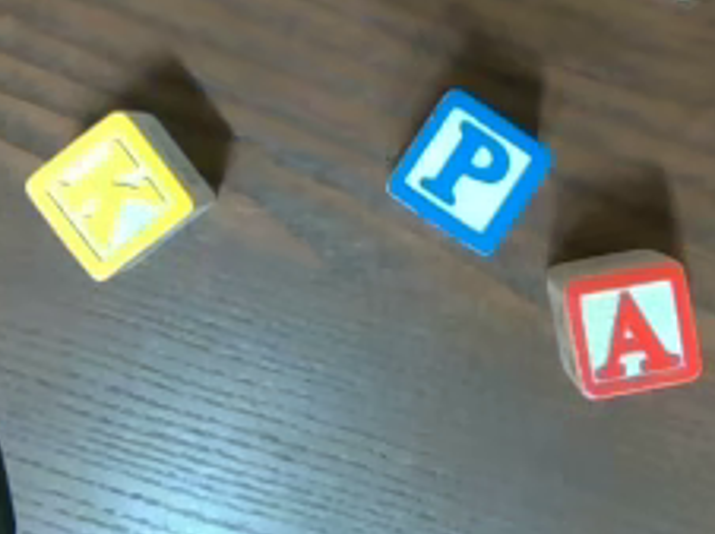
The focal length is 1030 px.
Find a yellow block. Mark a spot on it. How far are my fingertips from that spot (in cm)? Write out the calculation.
Where the fingertips would meet: at (408, 494), depth ≈ 9.5 cm
Yellow block: at (112, 197), depth ≈ 24.3 cm
Forward = object depth − fingertip depth = 24.3 − 9.5 = 14.8 cm
Right of the fingertips ≈ -7.2 cm
Down from the fingertips ≈ -1.8 cm
Straight-line distance = √(forward² + right² + down²) = √(14.8² + (-7.2)² + (-1.8)²) = 16.6 cm
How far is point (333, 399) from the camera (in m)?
0.274
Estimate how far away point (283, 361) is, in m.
0.274
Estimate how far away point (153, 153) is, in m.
0.244
